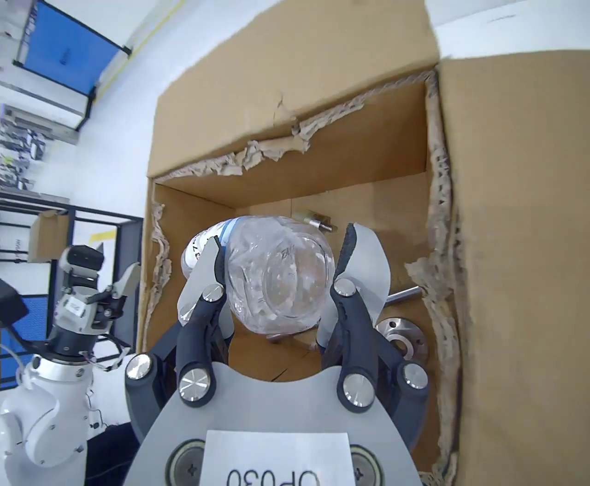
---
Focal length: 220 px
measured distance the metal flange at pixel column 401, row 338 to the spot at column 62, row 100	480cm
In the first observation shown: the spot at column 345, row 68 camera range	14cm
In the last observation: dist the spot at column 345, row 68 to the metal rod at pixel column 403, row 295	22cm
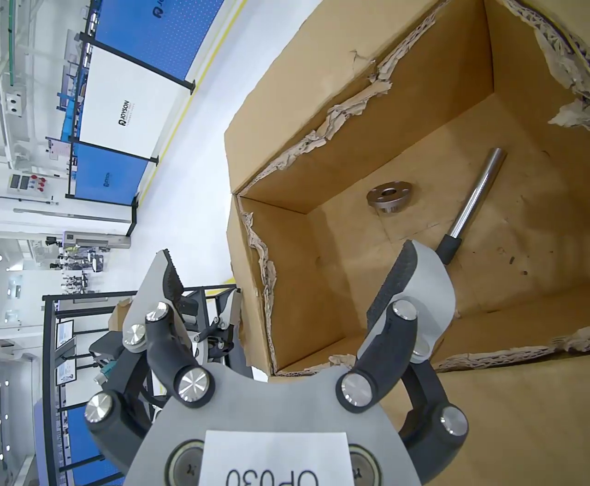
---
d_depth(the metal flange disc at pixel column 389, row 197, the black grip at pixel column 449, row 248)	5cm
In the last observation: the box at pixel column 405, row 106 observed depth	23cm
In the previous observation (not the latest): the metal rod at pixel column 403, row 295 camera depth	23cm
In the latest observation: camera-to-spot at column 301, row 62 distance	23cm
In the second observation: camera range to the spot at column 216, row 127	214cm
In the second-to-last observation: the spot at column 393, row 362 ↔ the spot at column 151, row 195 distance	30cm
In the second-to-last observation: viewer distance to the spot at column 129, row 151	226cm
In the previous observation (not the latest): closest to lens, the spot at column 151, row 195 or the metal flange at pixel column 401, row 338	The metal flange at pixel column 401, row 338
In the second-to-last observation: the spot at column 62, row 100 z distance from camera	299cm
